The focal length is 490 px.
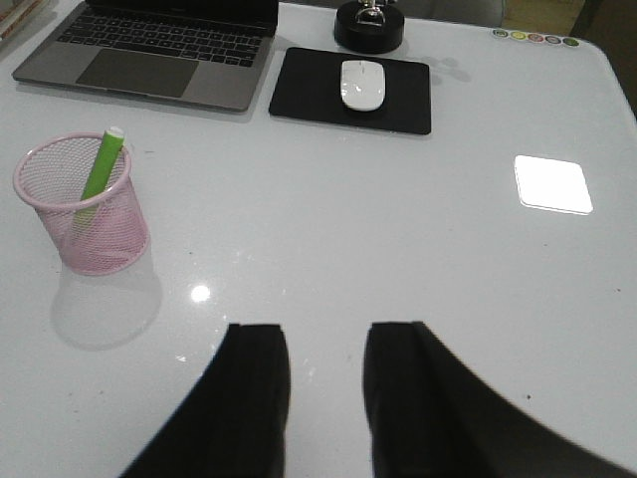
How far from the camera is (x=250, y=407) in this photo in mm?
82

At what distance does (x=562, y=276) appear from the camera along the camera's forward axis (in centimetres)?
48.8

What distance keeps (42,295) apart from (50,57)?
0.373 metres

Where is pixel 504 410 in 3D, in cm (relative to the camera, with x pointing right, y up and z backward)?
(3.0, -2.9, -7.8)

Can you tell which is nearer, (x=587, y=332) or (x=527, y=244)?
(x=587, y=332)

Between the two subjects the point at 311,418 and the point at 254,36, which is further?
the point at 254,36

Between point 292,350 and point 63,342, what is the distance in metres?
0.191

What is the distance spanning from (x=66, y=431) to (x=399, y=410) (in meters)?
0.368

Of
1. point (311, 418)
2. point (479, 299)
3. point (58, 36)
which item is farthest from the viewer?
point (58, 36)

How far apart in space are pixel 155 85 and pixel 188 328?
0.350 meters

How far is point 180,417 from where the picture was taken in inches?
3.14

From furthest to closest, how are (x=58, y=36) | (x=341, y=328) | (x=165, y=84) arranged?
(x=58, y=36), (x=165, y=84), (x=341, y=328)

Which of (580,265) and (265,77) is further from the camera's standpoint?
(265,77)

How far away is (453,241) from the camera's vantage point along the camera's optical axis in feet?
1.664

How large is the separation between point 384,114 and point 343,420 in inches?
15.54

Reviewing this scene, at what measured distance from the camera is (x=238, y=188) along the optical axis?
1.761 ft

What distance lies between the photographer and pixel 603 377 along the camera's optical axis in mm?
421

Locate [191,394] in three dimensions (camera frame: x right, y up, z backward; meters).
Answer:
(-0.022, -0.029, -0.086)

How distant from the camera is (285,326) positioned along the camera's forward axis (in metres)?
0.433

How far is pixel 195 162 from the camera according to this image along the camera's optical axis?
0.558m

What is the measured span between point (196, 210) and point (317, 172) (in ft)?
0.467

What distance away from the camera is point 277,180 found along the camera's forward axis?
54.8cm

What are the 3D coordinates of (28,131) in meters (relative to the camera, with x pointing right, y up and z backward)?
(-0.333, 0.111, -0.573)
